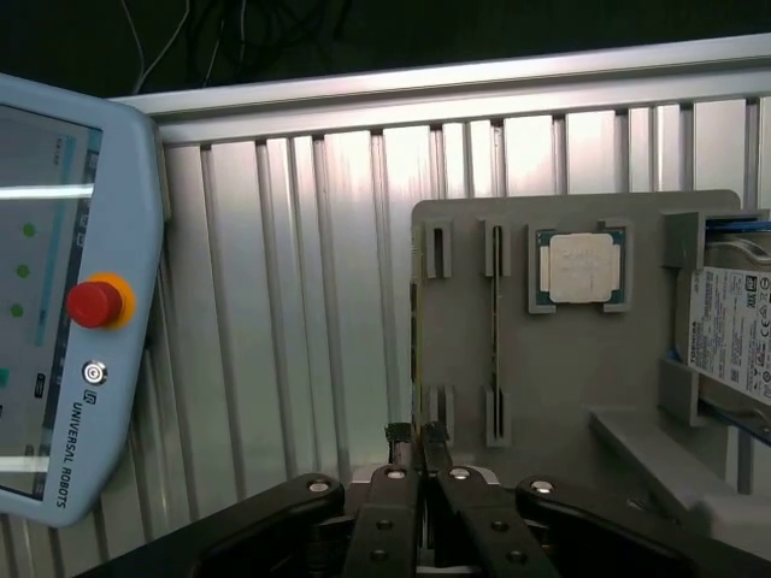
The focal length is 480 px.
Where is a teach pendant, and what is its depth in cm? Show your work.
Location: (60, 302)
Edges: (81, 94), (81, 518)
Apparent span = 518 − 94 = 424 px
Physical span ≈ 28.7 cm
Distance = focal length × physical span / apparent span = 480 × 28.7 / 424 = 32.5 cm
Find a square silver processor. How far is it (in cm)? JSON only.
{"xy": [582, 267], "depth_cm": 29.7}
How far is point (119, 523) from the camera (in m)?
0.370
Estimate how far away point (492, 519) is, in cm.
8.8
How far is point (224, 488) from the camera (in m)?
0.358
